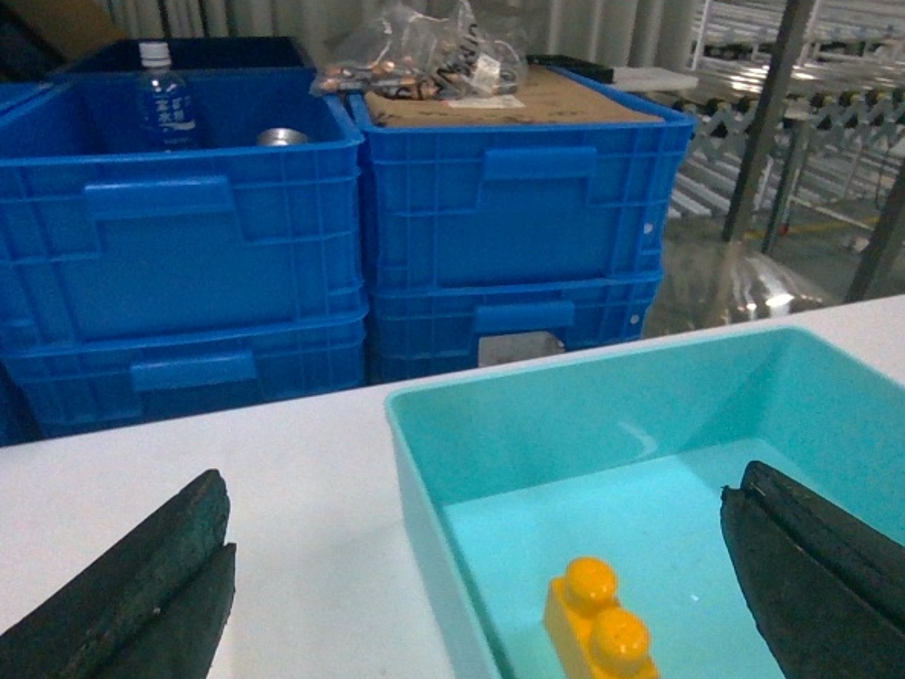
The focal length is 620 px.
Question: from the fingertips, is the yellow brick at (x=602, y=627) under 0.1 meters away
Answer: nope

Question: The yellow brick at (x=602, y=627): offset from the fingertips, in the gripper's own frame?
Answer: 0.070 meters right; 0.188 meters down; 0.101 meters forward

